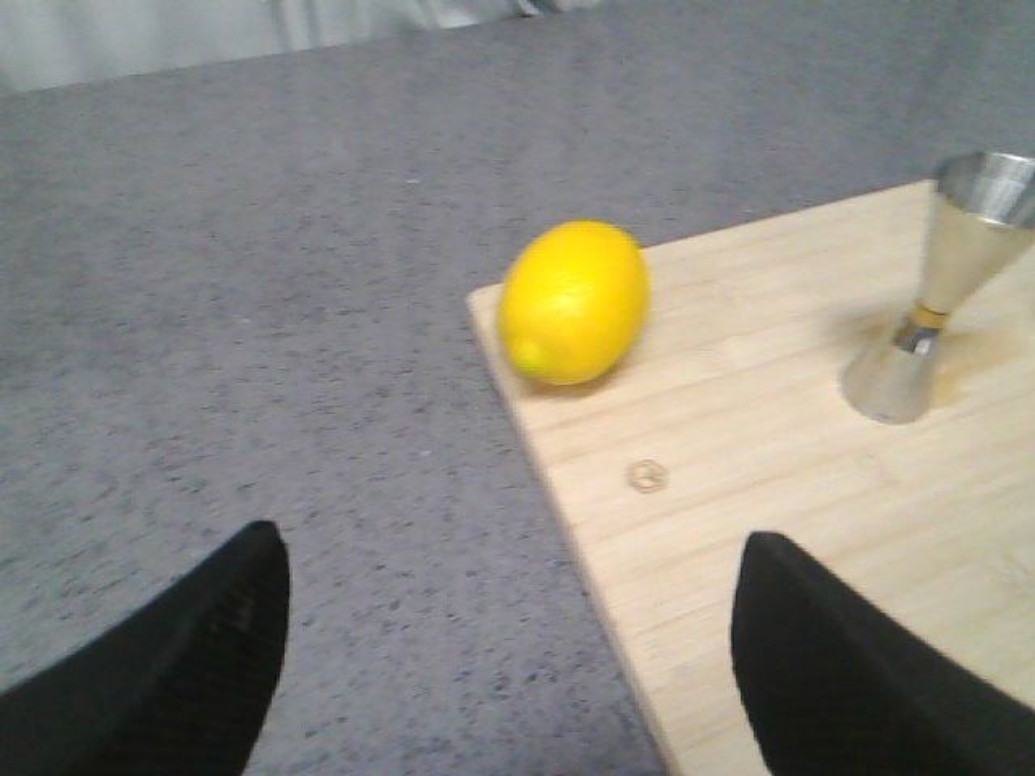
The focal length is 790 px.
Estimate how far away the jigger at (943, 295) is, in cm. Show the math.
True size ≈ 12.1 cm
Opposite edges: (886, 421), (1008, 155)
Apparent size = √((1008 − 886)² + (421 − 155)²) = 293 px
Distance from the camera = focal length × true size / apparent size = 790 × 12.1 / 293 = 32.6 cm
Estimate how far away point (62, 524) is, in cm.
34.4
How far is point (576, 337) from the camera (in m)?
0.34
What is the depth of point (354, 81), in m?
0.59
